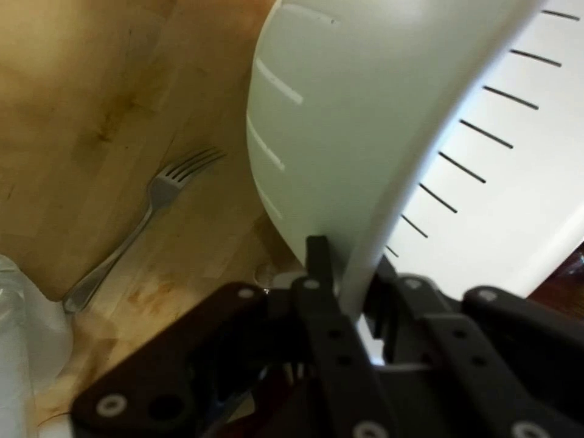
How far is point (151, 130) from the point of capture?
328 millimetres

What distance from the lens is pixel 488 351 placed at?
0.10 m

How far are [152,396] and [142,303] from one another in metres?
0.38

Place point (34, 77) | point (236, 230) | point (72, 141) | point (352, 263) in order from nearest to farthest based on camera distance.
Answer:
1. point (352, 263)
2. point (34, 77)
3. point (72, 141)
4. point (236, 230)

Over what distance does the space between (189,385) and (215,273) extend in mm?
380

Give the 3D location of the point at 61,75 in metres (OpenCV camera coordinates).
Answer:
(-0.146, -0.091, 0.273)

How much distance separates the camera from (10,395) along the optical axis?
283mm

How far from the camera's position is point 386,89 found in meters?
0.13

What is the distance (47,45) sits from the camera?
0.26m

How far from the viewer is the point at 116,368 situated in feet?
0.30

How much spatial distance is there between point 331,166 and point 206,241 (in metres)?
0.30

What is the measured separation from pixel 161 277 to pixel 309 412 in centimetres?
37.3

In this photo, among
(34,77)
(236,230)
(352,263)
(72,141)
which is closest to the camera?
(352,263)

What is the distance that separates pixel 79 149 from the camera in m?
0.31

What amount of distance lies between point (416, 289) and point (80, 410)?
9.0cm

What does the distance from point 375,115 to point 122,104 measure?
0.23 meters

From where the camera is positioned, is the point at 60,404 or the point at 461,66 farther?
the point at 60,404

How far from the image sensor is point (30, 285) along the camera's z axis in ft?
1.13

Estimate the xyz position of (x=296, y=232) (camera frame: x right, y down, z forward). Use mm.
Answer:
(2, 5, 181)

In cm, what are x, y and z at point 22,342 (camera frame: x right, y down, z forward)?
(-20.0, 9.2, 31.6)

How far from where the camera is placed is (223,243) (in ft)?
1.46

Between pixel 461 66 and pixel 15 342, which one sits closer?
pixel 461 66

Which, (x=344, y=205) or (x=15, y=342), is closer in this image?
(x=344, y=205)
